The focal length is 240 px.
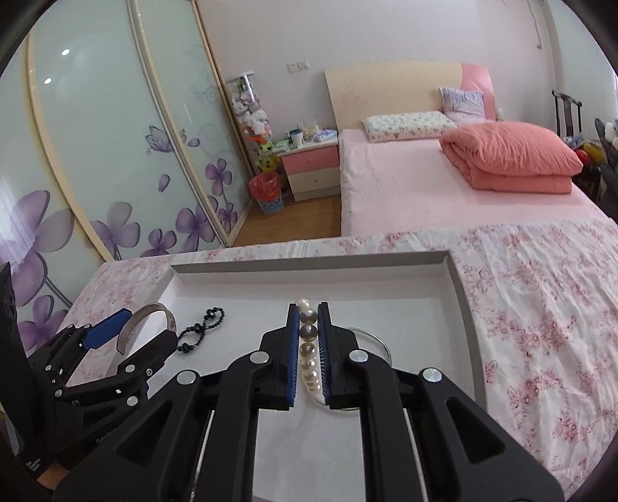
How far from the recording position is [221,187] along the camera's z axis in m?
1.685

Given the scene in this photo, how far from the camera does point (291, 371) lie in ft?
0.244

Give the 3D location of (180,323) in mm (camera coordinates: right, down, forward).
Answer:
(-150, 85, 242)

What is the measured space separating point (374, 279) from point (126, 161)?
1.260 metres

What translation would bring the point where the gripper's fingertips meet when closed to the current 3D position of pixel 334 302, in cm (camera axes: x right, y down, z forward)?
(2.3, 1.2, 9.0)

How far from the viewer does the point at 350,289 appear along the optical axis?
22.4 centimetres

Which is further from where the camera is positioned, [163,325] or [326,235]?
[326,235]

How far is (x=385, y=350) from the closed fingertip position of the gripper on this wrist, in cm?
8.4

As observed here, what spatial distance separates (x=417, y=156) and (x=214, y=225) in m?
1.382

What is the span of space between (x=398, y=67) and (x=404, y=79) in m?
0.116

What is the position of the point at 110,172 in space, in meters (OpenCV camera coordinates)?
(-0.922, -0.364, 0.775)

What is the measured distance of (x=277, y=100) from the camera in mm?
1748

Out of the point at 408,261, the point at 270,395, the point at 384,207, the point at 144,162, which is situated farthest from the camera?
the point at 144,162

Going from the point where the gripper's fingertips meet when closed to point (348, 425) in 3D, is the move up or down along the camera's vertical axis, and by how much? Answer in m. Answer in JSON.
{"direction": "down", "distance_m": 0.085}

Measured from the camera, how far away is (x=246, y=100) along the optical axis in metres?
1.587

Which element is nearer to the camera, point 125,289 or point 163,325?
point 163,325

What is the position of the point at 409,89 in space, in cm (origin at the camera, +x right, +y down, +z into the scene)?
(81.3, -130.0, 147.6)

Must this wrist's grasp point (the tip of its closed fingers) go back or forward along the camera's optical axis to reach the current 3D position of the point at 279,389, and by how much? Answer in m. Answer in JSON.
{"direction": "back", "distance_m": 0.062}

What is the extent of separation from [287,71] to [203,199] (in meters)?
1.277

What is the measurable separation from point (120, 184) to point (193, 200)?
1.884ft

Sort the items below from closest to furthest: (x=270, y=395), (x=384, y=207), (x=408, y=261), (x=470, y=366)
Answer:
(x=270, y=395) < (x=470, y=366) < (x=408, y=261) < (x=384, y=207)

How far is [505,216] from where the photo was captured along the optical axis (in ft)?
2.162

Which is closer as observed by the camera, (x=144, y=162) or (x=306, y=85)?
(x=144, y=162)

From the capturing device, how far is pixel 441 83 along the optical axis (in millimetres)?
1364

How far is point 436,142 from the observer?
4.146 feet

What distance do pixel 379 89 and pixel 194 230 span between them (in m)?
1.746

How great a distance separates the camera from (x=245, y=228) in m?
1.887
